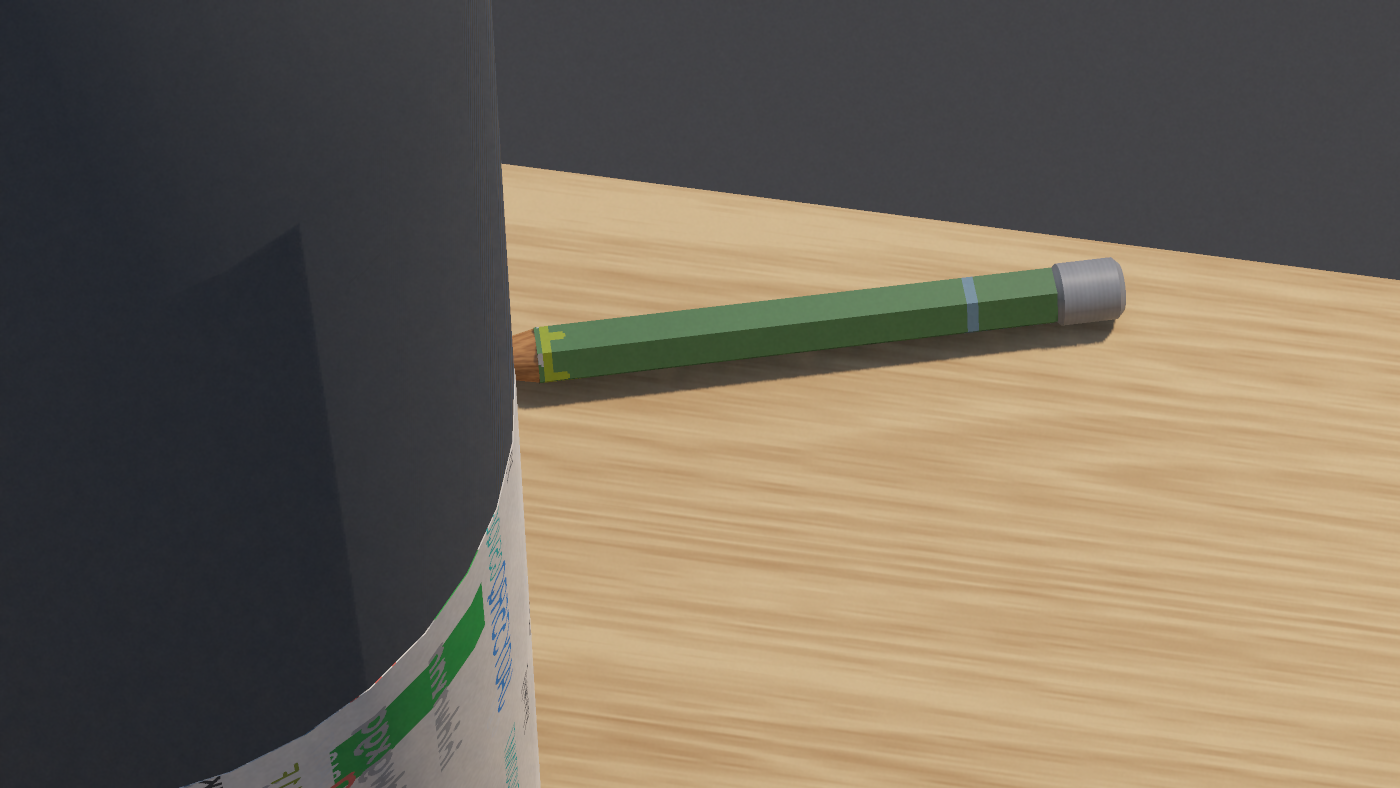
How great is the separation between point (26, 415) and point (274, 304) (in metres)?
0.021

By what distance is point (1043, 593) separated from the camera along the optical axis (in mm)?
521

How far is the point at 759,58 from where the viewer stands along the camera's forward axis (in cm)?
145.3

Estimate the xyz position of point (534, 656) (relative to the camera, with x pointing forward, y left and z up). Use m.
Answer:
(0.515, 0.024, -0.038)

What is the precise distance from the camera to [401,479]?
0.316 metres

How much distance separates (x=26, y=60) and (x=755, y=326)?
285 mm

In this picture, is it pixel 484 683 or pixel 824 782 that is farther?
pixel 824 782

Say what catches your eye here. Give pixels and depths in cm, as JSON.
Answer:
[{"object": "pencil", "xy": [822, 322], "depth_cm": 53.6}]

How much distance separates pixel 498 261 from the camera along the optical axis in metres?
0.325

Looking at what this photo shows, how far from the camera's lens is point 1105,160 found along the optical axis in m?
1.428

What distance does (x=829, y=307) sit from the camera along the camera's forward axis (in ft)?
1.761

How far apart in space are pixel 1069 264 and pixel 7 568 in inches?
10.82

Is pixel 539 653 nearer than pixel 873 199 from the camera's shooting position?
Yes

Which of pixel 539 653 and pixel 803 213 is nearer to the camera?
pixel 539 653

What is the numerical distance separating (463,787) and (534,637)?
0.459 feet

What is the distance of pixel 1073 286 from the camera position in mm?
539

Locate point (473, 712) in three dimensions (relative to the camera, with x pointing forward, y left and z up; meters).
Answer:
(0.368, 0.023, -0.033)

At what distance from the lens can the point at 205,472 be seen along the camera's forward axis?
0.291 meters
